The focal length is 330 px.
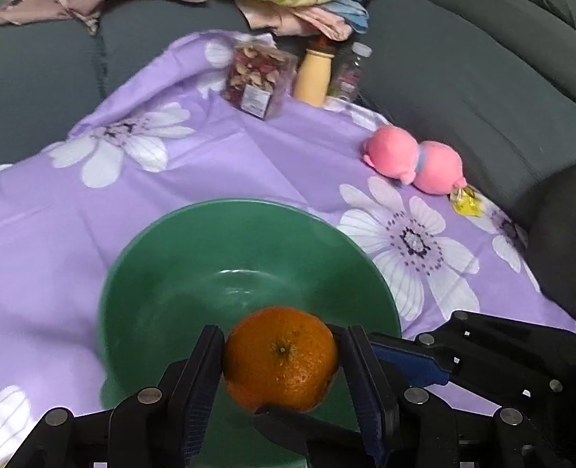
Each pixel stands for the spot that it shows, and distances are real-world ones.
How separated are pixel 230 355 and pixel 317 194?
34.6 cm

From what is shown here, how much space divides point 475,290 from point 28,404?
509 mm

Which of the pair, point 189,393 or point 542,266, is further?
point 542,266

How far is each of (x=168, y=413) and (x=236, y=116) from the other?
457 mm

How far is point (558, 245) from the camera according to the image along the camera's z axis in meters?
0.432

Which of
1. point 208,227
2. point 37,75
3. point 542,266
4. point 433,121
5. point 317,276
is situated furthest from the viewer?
point 433,121

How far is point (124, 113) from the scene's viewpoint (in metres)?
0.450

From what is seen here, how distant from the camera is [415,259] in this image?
1.323ft

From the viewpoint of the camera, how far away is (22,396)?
0.520 feet

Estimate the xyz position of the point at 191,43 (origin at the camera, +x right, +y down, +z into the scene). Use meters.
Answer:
(-0.155, -0.310, 0.454)

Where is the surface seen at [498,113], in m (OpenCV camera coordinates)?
(0.424, -0.248, 0.536)

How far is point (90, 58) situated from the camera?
1.299ft

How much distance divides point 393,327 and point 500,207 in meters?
0.518

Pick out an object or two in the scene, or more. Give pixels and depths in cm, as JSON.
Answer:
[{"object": "tan bottle", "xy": [314, 77], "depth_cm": 61.7}, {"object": "snack box", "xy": [259, 79], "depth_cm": 49.8}, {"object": "pink plush toy", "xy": [412, 155], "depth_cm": 49.1}, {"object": "purple flowered cloth", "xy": [21, 225], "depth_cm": 28.1}, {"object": "green bowl", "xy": [181, 277], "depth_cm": 27.1}]

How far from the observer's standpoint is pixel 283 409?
3.56 inches

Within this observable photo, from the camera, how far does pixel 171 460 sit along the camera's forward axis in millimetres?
60

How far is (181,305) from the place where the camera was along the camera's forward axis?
0.265 metres
